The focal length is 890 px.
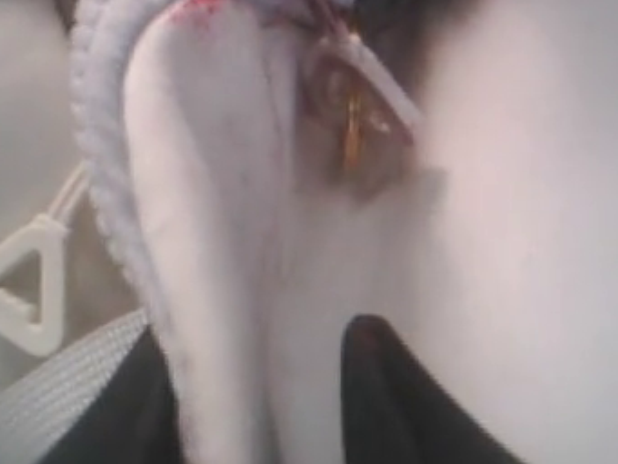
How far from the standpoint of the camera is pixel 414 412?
0.305 ft

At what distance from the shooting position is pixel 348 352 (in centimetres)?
10.9

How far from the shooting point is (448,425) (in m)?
0.091

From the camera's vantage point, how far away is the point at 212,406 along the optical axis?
0.324ft
